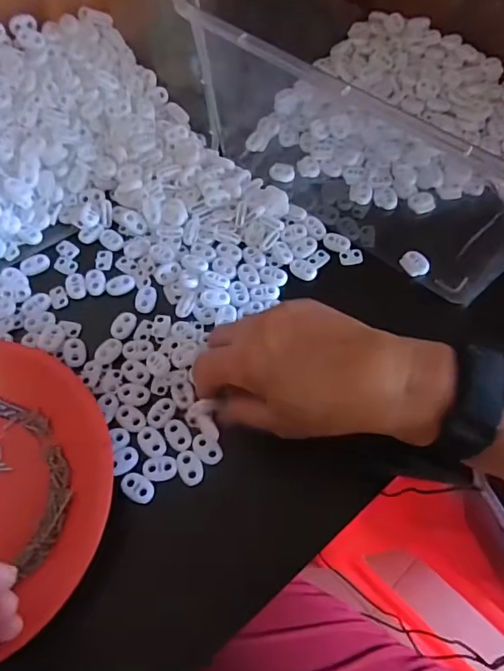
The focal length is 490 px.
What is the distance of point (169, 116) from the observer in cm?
44.3

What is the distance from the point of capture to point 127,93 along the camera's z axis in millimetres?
431

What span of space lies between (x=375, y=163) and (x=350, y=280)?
116mm

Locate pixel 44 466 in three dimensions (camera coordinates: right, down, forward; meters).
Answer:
(-0.137, 0.086, 0.324)

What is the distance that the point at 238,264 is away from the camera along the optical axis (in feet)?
1.30

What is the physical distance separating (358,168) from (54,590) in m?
0.39

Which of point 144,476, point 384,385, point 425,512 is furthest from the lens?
point 425,512

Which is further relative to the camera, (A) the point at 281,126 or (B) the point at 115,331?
(A) the point at 281,126

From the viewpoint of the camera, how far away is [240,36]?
30.6cm

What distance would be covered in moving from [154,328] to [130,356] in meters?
0.03

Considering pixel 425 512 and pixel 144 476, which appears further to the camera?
pixel 425 512

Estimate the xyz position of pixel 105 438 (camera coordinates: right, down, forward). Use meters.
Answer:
(-0.092, 0.064, 0.309)

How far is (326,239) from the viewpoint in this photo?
0.41 metres

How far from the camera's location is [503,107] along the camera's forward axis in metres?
0.46

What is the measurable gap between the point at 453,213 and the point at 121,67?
12.43 inches

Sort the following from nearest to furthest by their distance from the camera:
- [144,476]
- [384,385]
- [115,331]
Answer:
[384,385] < [144,476] < [115,331]

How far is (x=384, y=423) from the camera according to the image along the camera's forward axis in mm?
259

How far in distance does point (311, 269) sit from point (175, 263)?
10.8cm

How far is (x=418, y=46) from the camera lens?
1.582ft

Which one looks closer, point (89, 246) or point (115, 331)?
point (115, 331)

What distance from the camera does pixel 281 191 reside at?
16.41 inches

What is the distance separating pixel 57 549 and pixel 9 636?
0.05 metres

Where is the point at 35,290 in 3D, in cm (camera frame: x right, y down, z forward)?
(-17.0, -3.6, 38.7)
